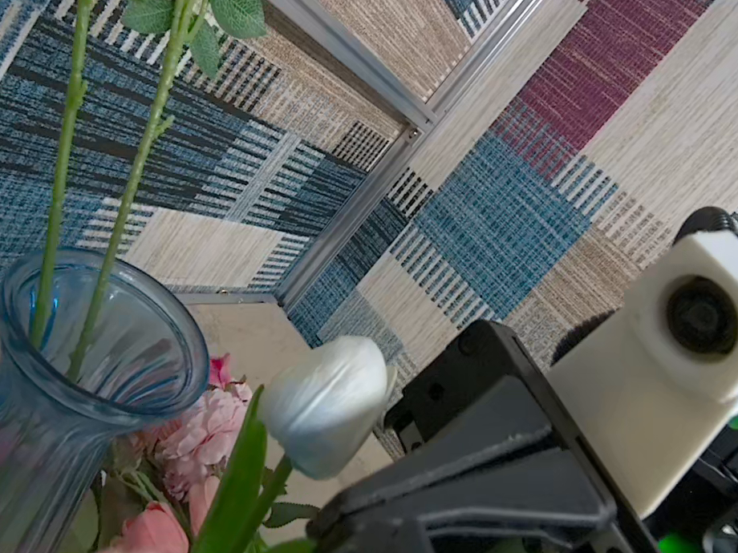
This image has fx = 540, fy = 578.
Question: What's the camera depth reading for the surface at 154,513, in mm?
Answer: 404 mm

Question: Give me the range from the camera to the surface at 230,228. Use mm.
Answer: 766 mm

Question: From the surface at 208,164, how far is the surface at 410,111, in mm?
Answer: 307 mm

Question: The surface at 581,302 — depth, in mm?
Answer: 764 mm

